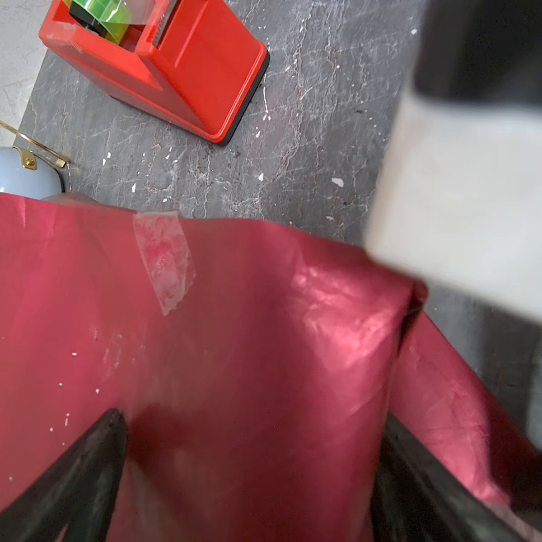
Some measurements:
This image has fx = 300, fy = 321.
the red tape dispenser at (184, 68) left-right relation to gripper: Left
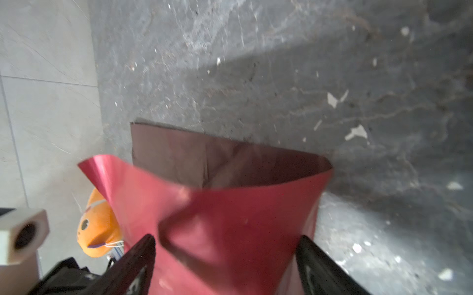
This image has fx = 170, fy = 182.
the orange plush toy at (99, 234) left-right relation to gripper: Left
